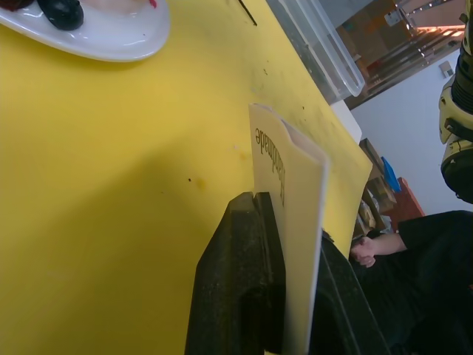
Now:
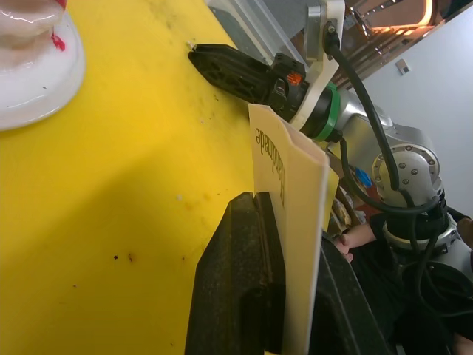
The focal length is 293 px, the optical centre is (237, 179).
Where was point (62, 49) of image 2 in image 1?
[154, 6]
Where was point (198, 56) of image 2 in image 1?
moved
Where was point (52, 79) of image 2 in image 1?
[148, 29]
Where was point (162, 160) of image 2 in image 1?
[224, 112]
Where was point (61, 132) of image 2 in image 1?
[151, 74]
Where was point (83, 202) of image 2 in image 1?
[169, 130]
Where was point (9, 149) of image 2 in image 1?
[117, 79]
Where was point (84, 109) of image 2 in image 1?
[166, 59]
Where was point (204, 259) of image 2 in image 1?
on the gripper
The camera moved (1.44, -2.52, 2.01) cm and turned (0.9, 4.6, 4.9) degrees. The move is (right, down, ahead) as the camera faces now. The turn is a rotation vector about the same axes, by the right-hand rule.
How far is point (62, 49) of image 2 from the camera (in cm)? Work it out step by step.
Same point in image 1: (154, 6)
Lens distortion: small
Without the rotation = (154, 6) rotated by (-0.9, -4.6, -4.9) degrees = (114, 16)
Disparity in x = 114 - 62 = 52 px
Pixels from centre = 114 - 237 = -123 px
Depth = (focal length * move right - pixels from centre * move ahead) / disparity = (293 * 1.44 - (-123) * 2.01) / 52 = (421.92 - (-247.23)) / 52 = 669.15 / 52 = 12.9 cm
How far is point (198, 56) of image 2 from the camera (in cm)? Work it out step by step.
Same point in image 1: it moved, so can't triangulate
Depth ≈ 23.2 cm
